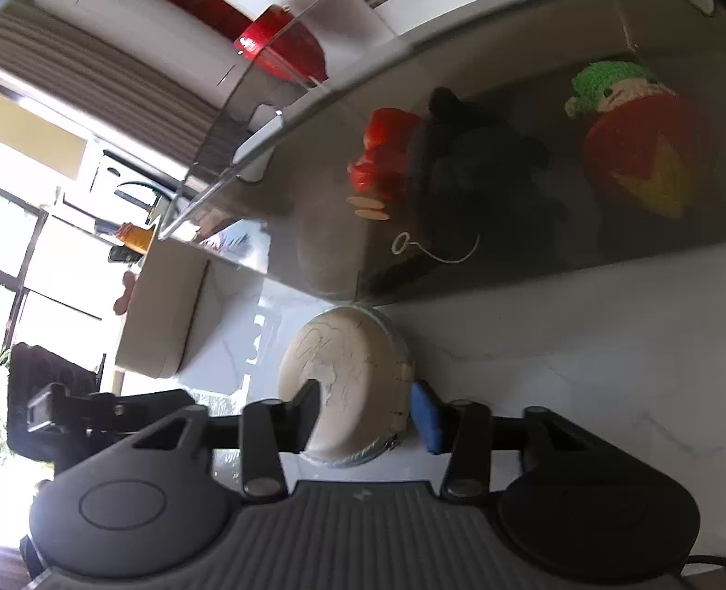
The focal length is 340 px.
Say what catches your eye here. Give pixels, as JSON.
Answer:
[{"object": "round cream-coloured disc", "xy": [349, 378]}, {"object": "clear storage bin", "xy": [455, 157]}, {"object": "white marble tabletop", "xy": [593, 364]}, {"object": "black plush", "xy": [478, 171]}, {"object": "crocheted doll", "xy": [639, 148]}]

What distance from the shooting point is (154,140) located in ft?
4.083

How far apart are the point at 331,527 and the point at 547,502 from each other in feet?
0.130

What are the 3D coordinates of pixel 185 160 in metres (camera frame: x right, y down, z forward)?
(-0.828, -0.634, 1.365)

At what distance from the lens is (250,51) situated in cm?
102.3

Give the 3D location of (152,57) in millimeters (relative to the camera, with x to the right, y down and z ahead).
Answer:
(-1008, -1147, 1114)

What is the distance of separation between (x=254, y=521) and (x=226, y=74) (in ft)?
5.887

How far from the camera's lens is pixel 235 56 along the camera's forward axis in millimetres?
1294

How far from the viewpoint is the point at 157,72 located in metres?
1.213

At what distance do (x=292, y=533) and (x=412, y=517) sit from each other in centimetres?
2.1

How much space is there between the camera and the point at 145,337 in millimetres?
380

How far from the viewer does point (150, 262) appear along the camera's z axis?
41.3 cm

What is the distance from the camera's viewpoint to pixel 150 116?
3.996 feet

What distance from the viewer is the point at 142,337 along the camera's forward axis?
37.8 cm
